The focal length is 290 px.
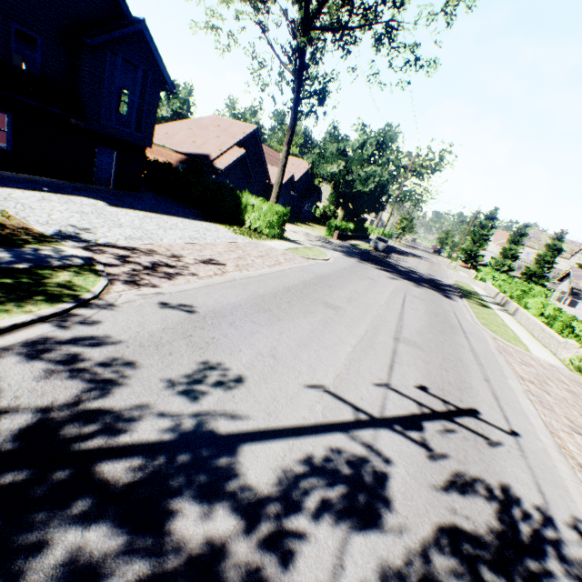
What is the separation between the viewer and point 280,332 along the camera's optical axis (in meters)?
7.20

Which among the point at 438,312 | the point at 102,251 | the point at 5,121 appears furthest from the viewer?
the point at 5,121

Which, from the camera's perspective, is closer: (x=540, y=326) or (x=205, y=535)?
(x=205, y=535)

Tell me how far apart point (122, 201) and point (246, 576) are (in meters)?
17.5

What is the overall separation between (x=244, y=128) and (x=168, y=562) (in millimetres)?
30648

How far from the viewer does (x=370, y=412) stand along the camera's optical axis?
536 cm

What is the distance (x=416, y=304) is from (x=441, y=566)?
1284cm

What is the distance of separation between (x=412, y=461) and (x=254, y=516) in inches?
107

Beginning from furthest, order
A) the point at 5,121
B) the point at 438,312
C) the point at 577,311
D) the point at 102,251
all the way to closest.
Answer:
1. the point at 577,311
2. the point at 5,121
3. the point at 438,312
4. the point at 102,251

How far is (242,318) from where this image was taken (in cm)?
723

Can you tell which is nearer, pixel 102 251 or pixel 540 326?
pixel 102 251

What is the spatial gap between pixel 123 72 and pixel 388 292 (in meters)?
21.9

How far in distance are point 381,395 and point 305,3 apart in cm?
1872

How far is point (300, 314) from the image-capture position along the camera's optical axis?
871 cm

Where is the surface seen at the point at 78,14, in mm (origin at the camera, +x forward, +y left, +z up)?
(13812, 10079, 13143)

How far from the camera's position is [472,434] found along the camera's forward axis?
571 cm

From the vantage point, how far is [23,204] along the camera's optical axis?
401 inches

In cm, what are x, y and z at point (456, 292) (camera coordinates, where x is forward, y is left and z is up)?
(2366, -1349, -11)

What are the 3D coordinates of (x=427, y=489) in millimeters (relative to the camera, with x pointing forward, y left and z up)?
(4117, -1936, -2811)

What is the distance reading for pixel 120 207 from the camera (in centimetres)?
1427

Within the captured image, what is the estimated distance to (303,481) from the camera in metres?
3.64

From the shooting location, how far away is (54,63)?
542 inches

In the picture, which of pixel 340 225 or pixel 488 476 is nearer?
pixel 488 476
